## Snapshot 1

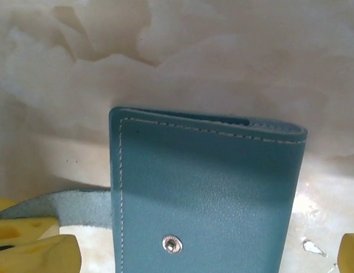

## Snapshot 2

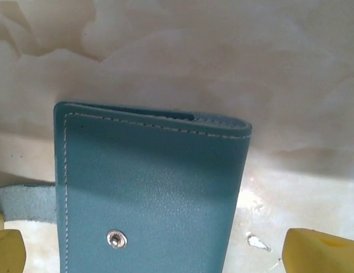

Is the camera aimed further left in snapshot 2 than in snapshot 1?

no

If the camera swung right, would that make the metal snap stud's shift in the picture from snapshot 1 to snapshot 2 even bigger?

yes

